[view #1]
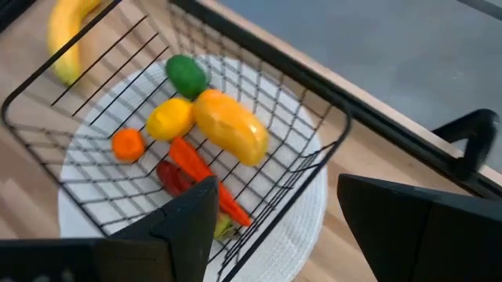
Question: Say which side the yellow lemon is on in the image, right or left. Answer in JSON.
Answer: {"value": "left"}

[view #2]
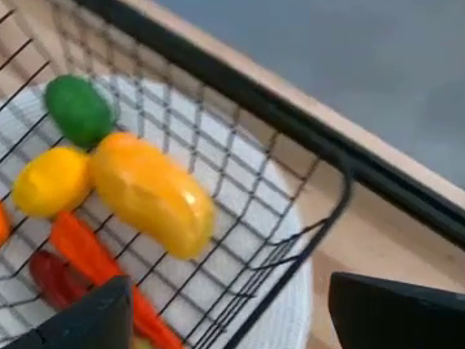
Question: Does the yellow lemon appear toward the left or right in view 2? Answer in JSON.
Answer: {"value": "left"}

